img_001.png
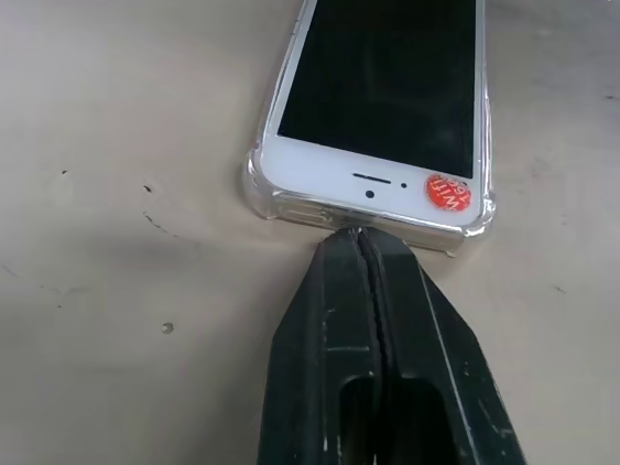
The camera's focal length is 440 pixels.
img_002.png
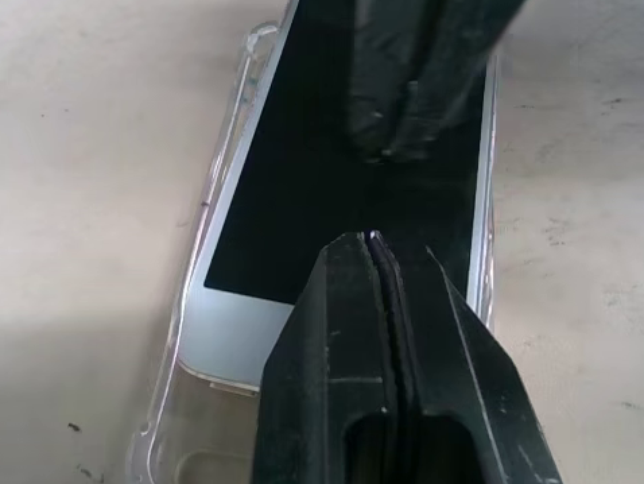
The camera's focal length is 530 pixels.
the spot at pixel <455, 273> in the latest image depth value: 4 in.
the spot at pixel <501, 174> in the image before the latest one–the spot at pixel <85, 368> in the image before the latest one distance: 4 in.
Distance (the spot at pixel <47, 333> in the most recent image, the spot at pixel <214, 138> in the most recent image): 2 in.
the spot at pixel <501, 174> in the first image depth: 5 in.
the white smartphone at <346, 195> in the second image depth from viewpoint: 4 in.
